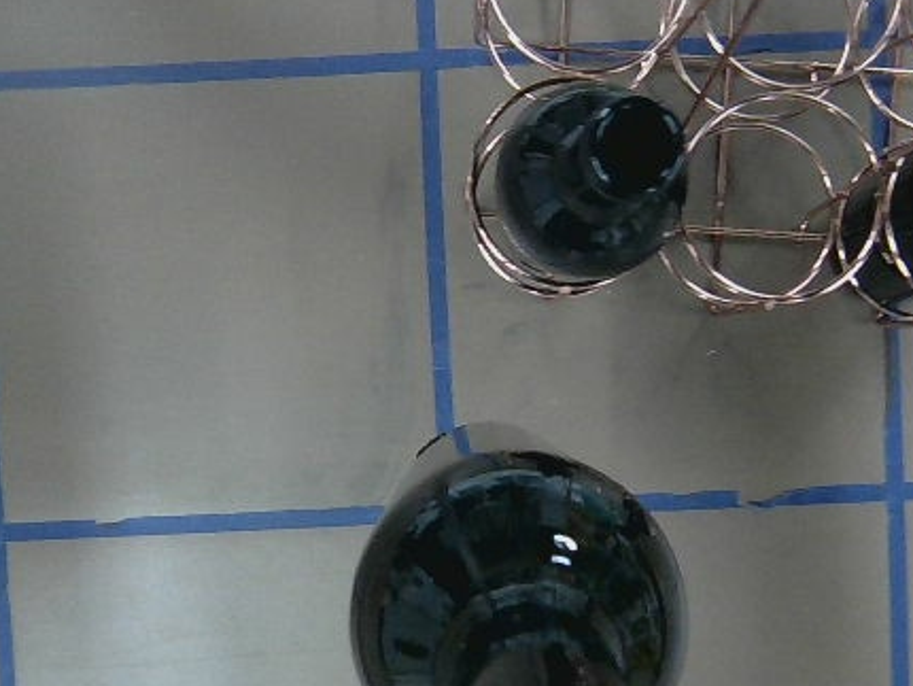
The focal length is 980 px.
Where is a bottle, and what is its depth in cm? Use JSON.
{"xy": [593, 158], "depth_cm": 26.8}
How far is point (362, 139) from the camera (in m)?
0.52
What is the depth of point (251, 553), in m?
0.53
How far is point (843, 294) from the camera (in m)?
0.52
